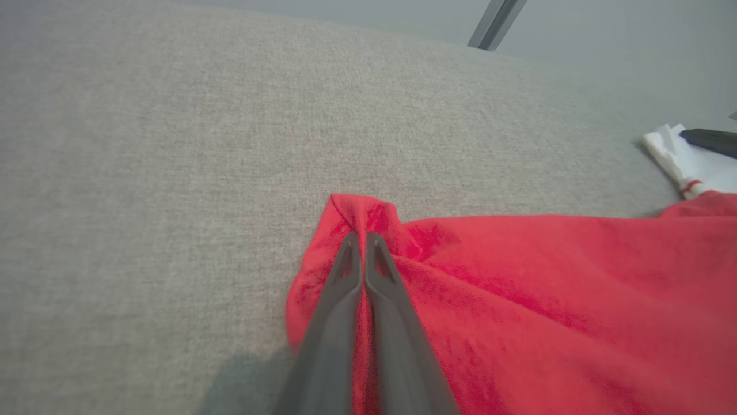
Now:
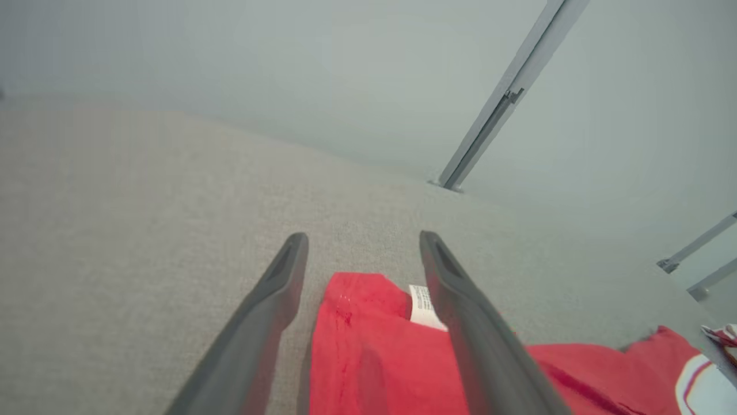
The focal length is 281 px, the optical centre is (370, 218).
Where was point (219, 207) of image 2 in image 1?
[110, 163]
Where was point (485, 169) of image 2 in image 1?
[522, 27]
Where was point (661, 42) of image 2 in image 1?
out of view
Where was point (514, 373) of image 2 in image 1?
on the gripper
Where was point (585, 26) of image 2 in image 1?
out of view
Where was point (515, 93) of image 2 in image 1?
out of view
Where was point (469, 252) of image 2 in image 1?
[576, 165]
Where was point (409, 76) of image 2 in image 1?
out of view
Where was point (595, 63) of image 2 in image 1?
out of view
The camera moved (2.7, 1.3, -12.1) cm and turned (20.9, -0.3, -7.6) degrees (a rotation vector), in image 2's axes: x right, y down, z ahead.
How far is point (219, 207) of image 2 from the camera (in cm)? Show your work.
Same point in image 1: (110, 163)
Lens distortion: too large to triangulate
Depth by eye ≈ 22.4 cm
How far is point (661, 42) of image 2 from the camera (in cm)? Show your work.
Same point in image 1: out of view, so can't triangulate
Depth by eye ≈ 55.7 cm
